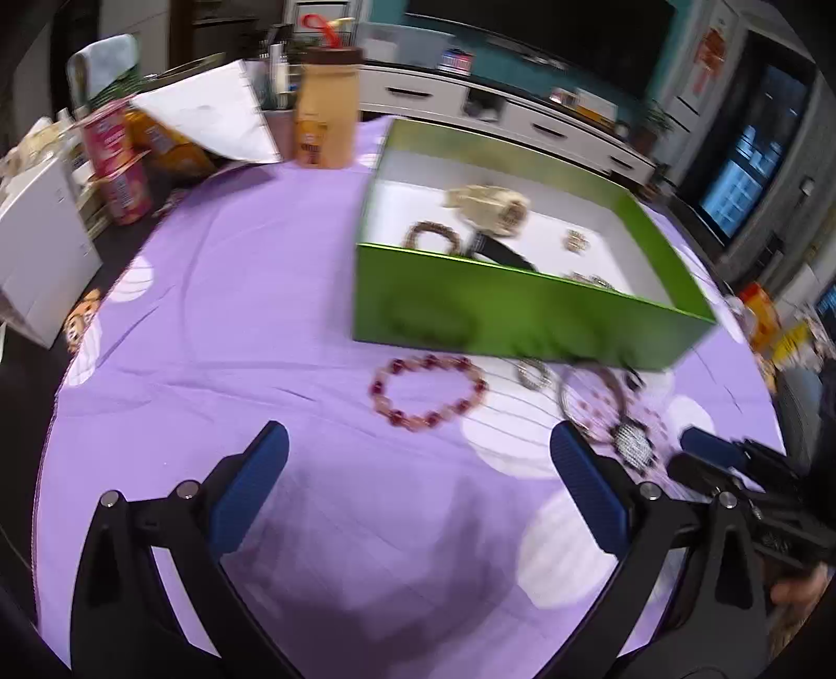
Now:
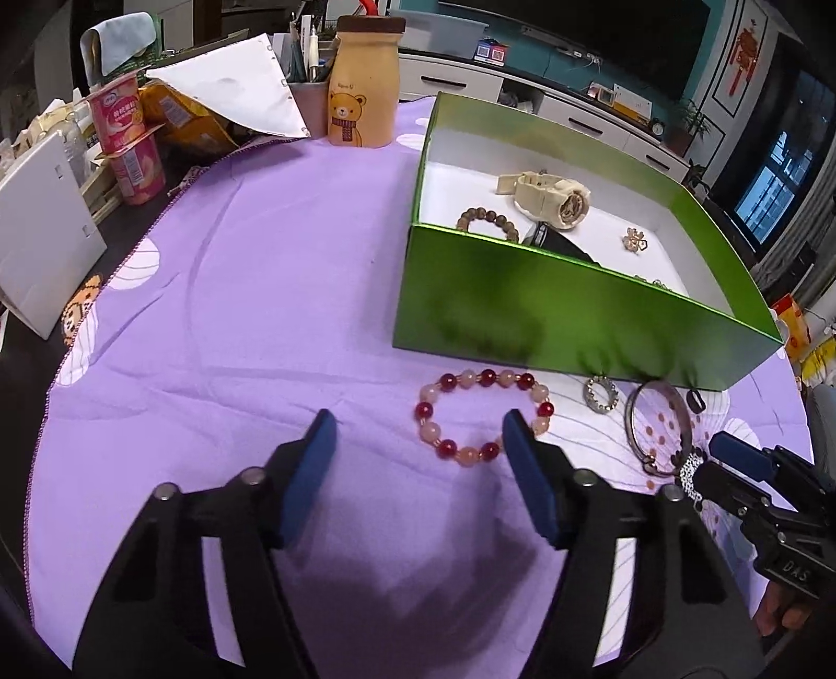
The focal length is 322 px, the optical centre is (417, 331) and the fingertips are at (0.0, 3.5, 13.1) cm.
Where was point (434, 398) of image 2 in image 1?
[386, 379]
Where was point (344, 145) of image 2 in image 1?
[310, 168]
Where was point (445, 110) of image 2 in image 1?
[399, 135]
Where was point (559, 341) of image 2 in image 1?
[494, 332]
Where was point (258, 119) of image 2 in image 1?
[234, 146]
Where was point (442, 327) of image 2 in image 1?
[391, 323]
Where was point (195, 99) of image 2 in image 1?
[178, 128]
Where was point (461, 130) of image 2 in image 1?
[413, 151]
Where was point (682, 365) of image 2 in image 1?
[618, 349]
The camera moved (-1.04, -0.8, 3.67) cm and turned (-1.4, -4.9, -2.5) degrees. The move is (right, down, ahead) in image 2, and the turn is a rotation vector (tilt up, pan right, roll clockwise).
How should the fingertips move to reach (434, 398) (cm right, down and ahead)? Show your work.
Match in image 1: (386, 379)
Lens distortion: small
With the camera's turn undone = (386, 379) rotated by (1.4, 4.9, 2.5) degrees = (412, 370)
Shift in y = 370 - 398 = -28 px
Pixels from centre = 370 - 331 = 39 px
Depth = (focal length × move down - pixels from centre × move ahead) / shift = (322 × (-0.8) - 39 × 3.67) / (-28) = (-257.6 - 143.13) / (-28) = -400.73 / (-28) = 14.3 cm
Right of the camera = (x - centre x) × depth / focal length = (434 - 417) × 14.3 / 322 = 0.8 cm
Down from the camera = (y - centre y) × depth / focal length = (398 - 331) × 14.3 / 322 = 3.0 cm
Offset = (right, down, depth) - fingertips = (0.8, 3.0, 14.3) - (0.0, 3.5, 13.1) = (0.8, -0.5, 1.2) cm
Would the fingertips close on that exact spot? maybe
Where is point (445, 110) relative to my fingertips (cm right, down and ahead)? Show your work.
Match in image 1: (399, 135)
Lens distortion: too large to triangulate
Depth by eye ≈ 22.2 cm
Right of the camera ≈ 2.3 cm
Down from the camera ≈ -18.4 cm
Offset = (right, down, depth) - fingertips = (2.3, -18.4, 22.2) - (0.0, 3.5, 13.1) = (2.3, -21.9, 9.1) cm
Would the fingertips close on that exact spot? no
